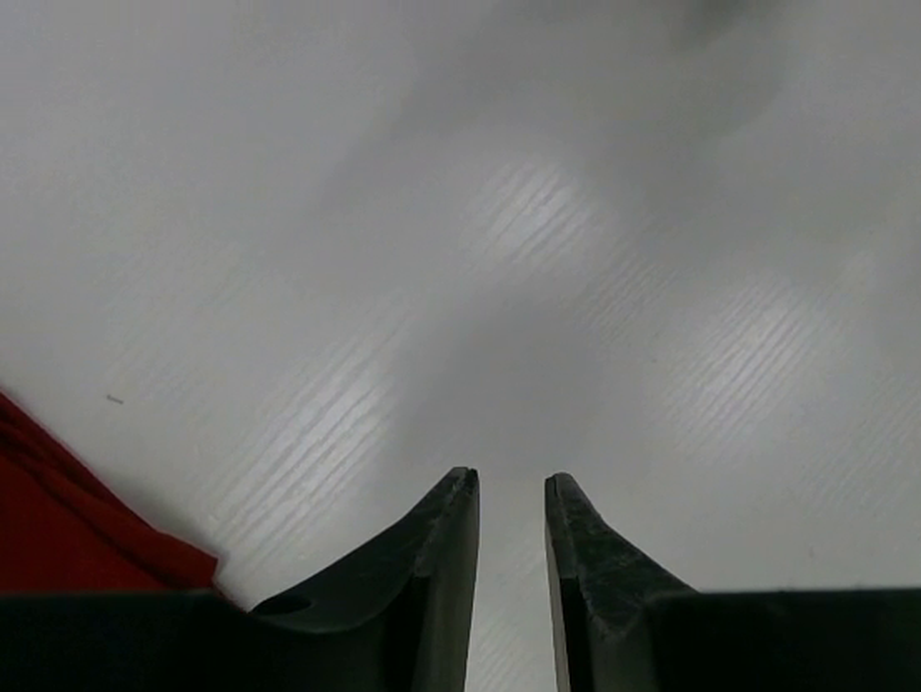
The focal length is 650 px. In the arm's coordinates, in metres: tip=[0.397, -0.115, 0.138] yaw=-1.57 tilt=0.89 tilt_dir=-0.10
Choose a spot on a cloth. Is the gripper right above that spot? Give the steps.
Cloth: at (72, 537)
Going straight down, the gripper lands at: (486, 448)
Gap right in the picture ≈ -0.144 m
Gap up in the picture ≈ -0.028 m
Picture right, in the arm's axes = (cos(yaw), sin(yaw)) = (cos(-1.57), sin(-1.57)) = (0.001, -1.000)
Picture up, in the arm's axes = (-sin(yaw), cos(yaw)) = (1.000, 0.001)
Move = gap right * picture right + gap up * picture up = -0.144 * (0.001, -1.000) + (-0.028) * (1.000, 0.001) = (-0.028, 0.144) m
Target = tip + move = (0.397, -0.115) + (-0.028, 0.144) = (0.369, 0.029) m
Distance to move = sqrt((-0.028)^2 + 0.144^2) = 0.147 m
Lined up (within 0.02 m)? 0.147 >= 0.02, so no
